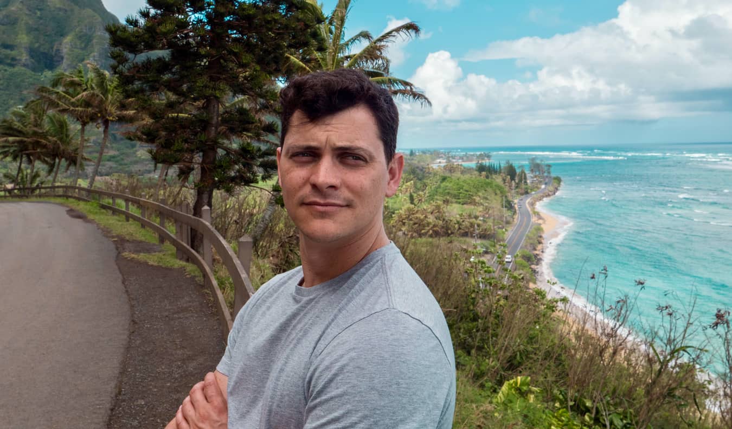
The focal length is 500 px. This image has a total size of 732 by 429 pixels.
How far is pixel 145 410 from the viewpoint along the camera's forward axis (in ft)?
11.6

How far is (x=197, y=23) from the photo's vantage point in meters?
11.1

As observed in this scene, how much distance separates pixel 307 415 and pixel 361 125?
2.36 feet

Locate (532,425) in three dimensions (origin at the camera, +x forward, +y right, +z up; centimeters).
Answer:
(475, 159, -201)

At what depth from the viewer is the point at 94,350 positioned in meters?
4.64

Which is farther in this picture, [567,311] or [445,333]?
[567,311]

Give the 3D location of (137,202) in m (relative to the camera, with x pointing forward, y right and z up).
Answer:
(11.86, -5.42, 0.28)

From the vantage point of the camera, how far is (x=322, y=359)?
1.05 meters

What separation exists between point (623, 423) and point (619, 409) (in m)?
0.22

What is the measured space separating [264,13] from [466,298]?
25.0ft

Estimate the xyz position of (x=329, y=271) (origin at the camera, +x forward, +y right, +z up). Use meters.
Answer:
(1.34, -0.10, -0.15)

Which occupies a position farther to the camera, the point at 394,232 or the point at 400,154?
the point at 394,232

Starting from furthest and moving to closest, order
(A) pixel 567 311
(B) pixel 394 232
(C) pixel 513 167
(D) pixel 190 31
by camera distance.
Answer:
(C) pixel 513 167 > (D) pixel 190 31 > (B) pixel 394 232 > (A) pixel 567 311

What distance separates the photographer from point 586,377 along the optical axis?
18.8ft

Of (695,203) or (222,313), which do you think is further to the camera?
(695,203)

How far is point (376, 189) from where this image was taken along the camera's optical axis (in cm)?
134

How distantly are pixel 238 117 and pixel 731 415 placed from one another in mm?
10459

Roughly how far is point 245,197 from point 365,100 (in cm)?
1259

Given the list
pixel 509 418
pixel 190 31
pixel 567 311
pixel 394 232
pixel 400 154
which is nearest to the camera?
pixel 400 154

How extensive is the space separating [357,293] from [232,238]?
10942mm

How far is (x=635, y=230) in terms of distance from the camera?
245 feet

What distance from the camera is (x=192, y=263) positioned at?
7.98 m

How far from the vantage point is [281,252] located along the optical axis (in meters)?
9.11
